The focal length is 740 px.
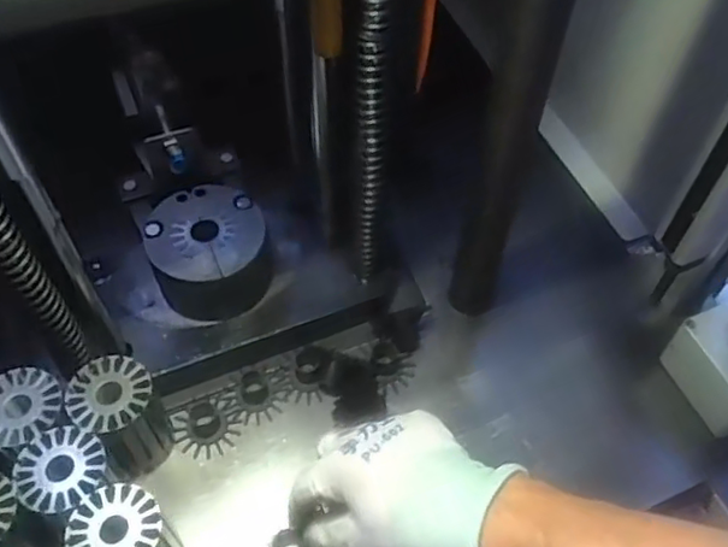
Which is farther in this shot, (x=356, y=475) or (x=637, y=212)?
(x=637, y=212)

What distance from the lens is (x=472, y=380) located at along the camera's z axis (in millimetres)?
589

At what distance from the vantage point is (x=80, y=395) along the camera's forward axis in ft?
1.590

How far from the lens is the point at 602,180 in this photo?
69.8cm

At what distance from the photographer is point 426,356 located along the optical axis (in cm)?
59.1

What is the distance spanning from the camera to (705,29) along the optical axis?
513 mm

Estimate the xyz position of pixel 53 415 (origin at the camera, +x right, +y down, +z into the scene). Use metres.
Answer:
(-0.197, 0.090, 0.476)

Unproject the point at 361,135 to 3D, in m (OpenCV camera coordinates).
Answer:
(-0.001, -0.087, 0.464)

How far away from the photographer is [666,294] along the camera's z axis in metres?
0.610

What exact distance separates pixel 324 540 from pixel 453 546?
0.104 metres

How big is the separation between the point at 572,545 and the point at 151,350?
335 mm

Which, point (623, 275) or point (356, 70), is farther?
point (623, 275)

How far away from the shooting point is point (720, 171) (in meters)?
0.466

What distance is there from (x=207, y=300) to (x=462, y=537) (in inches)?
11.42

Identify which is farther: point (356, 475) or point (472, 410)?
point (472, 410)

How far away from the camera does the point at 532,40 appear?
1.310 feet

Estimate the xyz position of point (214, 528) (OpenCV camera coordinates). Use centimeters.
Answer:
(-10.2, 17.5, 51.2)

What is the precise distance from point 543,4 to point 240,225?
0.271 m

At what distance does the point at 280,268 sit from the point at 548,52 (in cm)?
27.9

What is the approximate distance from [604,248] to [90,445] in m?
0.439

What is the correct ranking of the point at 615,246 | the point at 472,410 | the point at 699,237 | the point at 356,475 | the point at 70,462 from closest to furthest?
the point at 356,475, the point at 70,462, the point at 699,237, the point at 472,410, the point at 615,246

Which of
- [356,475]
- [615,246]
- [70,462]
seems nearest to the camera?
[356,475]

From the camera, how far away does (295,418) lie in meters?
0.561
